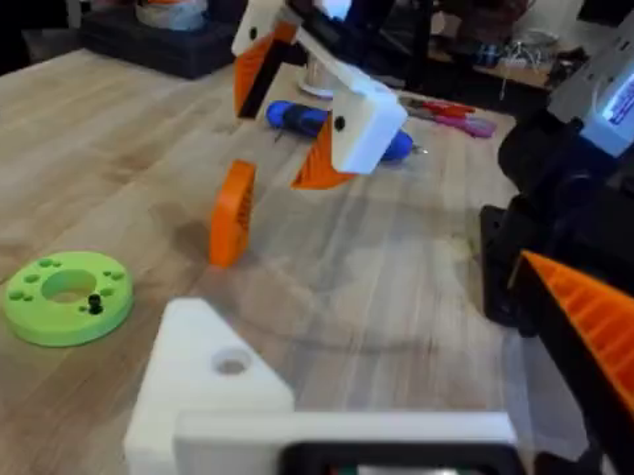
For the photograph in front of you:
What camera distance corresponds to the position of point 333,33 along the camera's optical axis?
30.7 centimetres

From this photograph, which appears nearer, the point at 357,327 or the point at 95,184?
the point at 357,327

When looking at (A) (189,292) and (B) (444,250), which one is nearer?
(A) (189,292)

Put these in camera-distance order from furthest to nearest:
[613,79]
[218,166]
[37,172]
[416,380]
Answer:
[218,166] > [37,172] > [613,79] > [416,380]

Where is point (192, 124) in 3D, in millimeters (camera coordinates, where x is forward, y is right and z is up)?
(655, -172, 155)

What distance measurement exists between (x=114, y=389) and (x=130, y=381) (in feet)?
0.036

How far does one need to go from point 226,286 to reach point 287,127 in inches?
13.42

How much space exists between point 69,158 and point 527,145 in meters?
0.476

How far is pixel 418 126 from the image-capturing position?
79.0 cm

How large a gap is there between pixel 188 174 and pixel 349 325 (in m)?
0.271

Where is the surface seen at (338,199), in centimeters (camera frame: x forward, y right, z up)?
(55.8, 2.5, 4.3)

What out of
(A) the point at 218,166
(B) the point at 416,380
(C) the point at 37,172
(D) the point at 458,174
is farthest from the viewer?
(D) the point at 458,174

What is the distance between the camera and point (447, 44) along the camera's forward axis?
6.299ft

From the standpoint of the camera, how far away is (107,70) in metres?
0.768

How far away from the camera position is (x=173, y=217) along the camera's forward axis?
0.474 meters

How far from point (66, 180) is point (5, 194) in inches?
2.33

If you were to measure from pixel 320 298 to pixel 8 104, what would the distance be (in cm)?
50.6

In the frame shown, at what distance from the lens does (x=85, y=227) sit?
1.431 feet

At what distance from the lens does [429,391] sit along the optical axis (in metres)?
0.356

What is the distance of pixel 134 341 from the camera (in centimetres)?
34.3

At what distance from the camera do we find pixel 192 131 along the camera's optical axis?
0.640m

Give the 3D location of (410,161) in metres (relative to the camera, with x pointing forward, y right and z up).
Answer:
(0.676, 0.129, 0.105)

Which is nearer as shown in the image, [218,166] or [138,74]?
[218,166]
